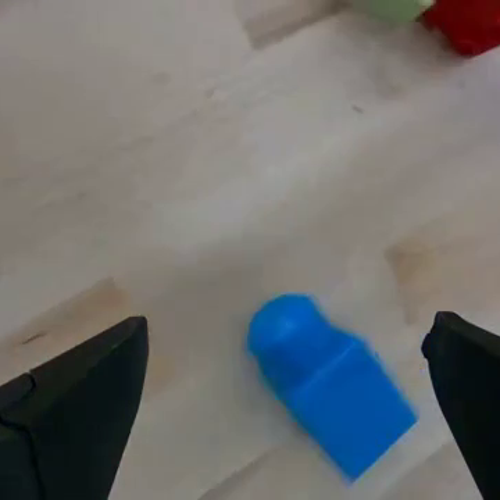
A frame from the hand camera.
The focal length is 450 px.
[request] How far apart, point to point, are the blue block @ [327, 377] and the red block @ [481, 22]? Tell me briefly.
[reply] Close to 13.6 centimetres.
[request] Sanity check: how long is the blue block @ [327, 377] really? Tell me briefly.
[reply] Roughly 6.2 centimetres.
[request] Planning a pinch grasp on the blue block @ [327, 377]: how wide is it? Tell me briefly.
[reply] My estimate is 3.2 centimetres.
